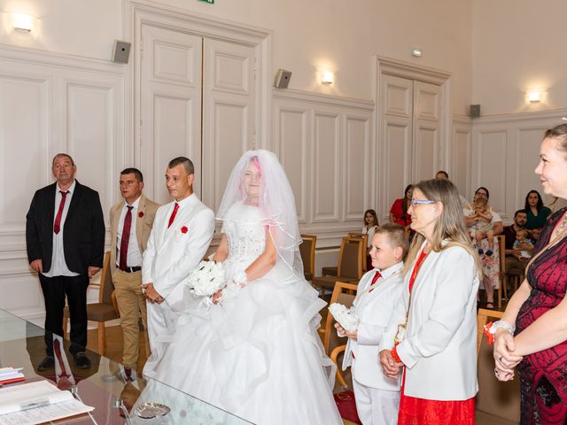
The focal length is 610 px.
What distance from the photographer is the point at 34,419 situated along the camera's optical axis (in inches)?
75.5

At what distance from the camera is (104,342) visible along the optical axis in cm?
537

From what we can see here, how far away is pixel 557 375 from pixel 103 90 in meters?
5.51

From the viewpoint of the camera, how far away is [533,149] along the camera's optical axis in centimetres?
1030

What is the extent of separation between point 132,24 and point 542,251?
18.0 ft

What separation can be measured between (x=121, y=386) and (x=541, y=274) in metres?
1.55

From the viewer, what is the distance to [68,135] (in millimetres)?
6160

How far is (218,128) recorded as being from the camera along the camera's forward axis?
745cm

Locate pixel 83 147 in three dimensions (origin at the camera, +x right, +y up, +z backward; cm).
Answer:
(-204, 67, -625)

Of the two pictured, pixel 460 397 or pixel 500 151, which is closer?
pixel 460 397

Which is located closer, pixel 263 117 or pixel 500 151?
pixel 263 117

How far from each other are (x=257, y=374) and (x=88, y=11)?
178 inches

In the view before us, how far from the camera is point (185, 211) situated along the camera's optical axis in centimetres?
458

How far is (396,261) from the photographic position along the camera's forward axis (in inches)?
127

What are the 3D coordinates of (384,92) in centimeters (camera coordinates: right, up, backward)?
(158, 187, -949)

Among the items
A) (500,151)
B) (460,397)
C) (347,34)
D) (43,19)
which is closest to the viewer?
(460,397)

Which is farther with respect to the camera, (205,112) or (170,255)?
(205,112)

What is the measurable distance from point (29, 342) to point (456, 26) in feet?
31.8

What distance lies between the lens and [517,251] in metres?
8.80

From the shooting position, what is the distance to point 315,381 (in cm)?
341

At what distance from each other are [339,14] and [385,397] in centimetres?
683

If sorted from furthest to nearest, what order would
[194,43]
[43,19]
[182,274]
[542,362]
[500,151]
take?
[500,151] → [194,43] → [43,19] → [182,274] → [542,362]

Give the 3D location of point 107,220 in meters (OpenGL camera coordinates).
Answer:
(-1.85, -0.08, -6.44)
